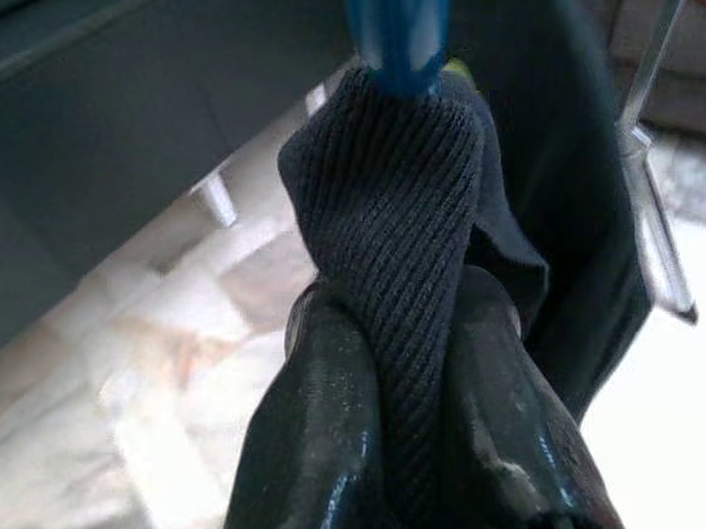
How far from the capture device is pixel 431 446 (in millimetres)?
63

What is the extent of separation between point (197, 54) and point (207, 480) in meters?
0.672

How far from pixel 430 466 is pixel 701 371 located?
90.8cm

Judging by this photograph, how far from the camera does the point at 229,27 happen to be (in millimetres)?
848

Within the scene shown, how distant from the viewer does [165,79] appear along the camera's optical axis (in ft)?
2.622

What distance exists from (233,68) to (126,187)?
0.906ft

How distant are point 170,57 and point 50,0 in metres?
0.188

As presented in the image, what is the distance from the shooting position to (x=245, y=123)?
0.956m

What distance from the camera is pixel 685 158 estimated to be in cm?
111.2

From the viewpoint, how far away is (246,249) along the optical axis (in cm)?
108.6

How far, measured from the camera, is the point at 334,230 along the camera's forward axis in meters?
0.072

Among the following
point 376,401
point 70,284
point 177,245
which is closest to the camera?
point 376,401

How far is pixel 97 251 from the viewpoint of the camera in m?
0.808

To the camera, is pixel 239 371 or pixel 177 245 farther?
pixel 177 245

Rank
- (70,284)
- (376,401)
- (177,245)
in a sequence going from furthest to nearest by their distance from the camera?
(177,245), (70,284), (376,401)

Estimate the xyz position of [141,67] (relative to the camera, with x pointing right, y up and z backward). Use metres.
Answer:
(-0.319, 0.298, -0.768)

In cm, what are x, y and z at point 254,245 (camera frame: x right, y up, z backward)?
(-21.2, 4.1, -109.2)

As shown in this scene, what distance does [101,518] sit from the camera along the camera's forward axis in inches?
29.68

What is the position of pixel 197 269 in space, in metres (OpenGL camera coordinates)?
(-0.325, -0.010, -1.065)

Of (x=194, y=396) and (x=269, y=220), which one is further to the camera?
(x=269, y=220)

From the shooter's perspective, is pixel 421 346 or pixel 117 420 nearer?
pixel 421 346

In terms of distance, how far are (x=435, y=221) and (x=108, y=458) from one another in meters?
0.906

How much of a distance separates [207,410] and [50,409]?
11.38 inches
